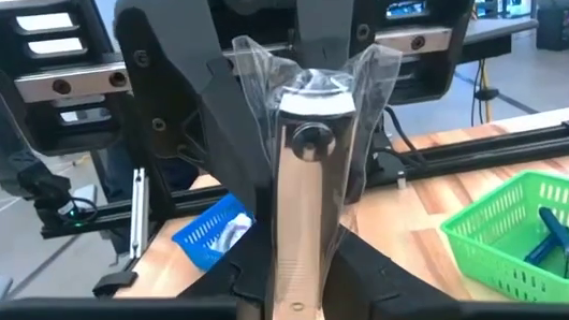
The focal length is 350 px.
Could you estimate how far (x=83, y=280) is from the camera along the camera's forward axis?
1.79 metres

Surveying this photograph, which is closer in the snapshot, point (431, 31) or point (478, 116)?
point (431, 31)

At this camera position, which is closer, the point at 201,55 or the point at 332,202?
the point at 332,202

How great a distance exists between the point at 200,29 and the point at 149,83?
0.03 meters

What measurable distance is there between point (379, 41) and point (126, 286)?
1.539 ft

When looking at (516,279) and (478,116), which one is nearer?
(516,279)

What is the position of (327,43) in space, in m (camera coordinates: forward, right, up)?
(0.115, 0.014, 0.038)

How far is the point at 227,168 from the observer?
96 mm

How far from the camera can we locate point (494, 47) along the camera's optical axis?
82.8 centimetres

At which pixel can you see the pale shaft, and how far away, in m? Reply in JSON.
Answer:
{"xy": [296, 259], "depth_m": 0.081}

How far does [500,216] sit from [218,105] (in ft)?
1.29

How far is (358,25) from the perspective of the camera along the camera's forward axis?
0.415 ft

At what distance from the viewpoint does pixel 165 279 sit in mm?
463

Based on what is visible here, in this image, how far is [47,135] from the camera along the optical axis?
0.14m

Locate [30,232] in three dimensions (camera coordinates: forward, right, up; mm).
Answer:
(2548, -1952, -557)

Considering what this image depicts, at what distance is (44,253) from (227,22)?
104.18 inches

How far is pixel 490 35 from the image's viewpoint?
0.81 m

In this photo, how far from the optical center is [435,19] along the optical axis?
0.16 meters
